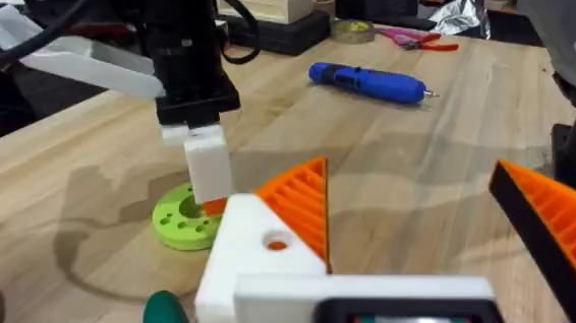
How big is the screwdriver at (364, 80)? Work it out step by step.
Physical size ≈ 22.4 cm
Endpoints: (310, 70), (438, 96)
Apparent size = √((438 - 310)² + (96 - 70)²) = 131 px
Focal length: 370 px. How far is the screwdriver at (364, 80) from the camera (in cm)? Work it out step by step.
Distance = focal length × physical size / apparent size = 370 × 22.4 / 131 = 63.3 cm
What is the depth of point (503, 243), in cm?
36.8
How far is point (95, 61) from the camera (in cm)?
27.2
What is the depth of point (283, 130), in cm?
53.9
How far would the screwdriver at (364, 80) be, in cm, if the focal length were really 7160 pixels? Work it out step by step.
Distance = focal length × physical size / apparent size = 7160 × 22.4 / 131 = 1224.3 cm
